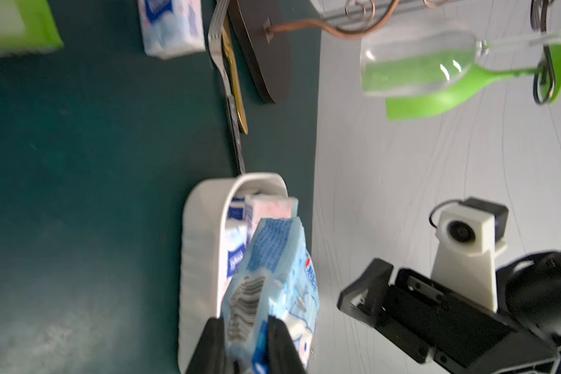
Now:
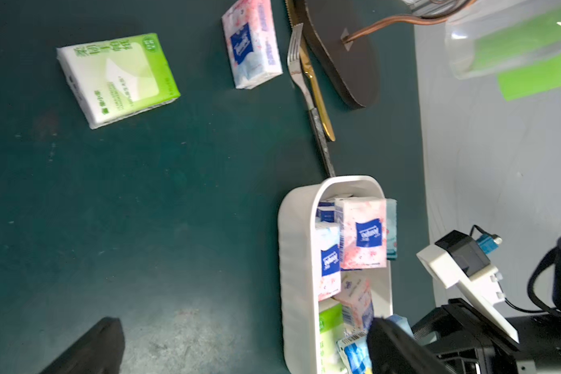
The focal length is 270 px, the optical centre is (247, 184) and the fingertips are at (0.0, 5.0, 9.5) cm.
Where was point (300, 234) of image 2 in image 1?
[208, 233]
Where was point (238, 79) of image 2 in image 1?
[149, 43]
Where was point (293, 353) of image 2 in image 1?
[188, 358]
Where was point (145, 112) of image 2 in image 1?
out of view
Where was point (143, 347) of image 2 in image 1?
out of view
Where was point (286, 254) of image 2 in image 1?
[190, 254]
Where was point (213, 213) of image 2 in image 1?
[102, 207]
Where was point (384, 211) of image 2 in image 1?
[289, 211]
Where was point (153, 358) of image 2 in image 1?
out of view
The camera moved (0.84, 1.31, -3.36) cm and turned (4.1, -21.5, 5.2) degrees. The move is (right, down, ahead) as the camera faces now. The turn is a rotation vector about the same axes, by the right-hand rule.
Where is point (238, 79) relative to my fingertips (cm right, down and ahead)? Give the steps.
Same point in image 1: (149, 43)
Lens distortion: small
Without the rotation = (149, 43) rotated by (-4.1, 21.5, -5.2) degrees = (245, 79)
Disparity in x = 245 - 238 = 7 px, too small to triangulate
Estimated depth ≈ 28.9 cm
Right of the camera ≈ -1.0 cm
Down from the camera ≈ -10.4 cm
From the fingertips = (right, down, depth) - fingertips = (-1.0, -10.4, 28.9) - (0.0, 5.0, 9.5) = (-1.0, -15.4, 19.4) cm
Between the fingers? no
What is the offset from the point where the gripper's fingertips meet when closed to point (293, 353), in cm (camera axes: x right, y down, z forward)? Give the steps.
Same point in image 1: (188, 358)
Lens distortion: small
Without the rotation = (188, 358) rotated by (-4.1, 21.5, -5.2) degrees = (308, 387)
Disparity in y = 387 - 353 = 34 px
Pixels from centre = 387 - 184 = 203 px
Depth = (focal length * move down - pixels from centre * move ahead) / disparity = (270 * 1.31 - 203 * (-3.36)) / 34 = (353.7 - (-682.08)) / 34 = 1035.78 / 34 = 30.5 cm
Right of the camera ≈ 5.2 cm
Down from the camera ≈ 17.9 cm
From the fingertips = (right, down, depth) - fingertips = (5.2, 17.9, 30.5) - (0.0, 5.0, 9.5) = (5.2, 12.9, 21.0) cm
Between the fingers? no
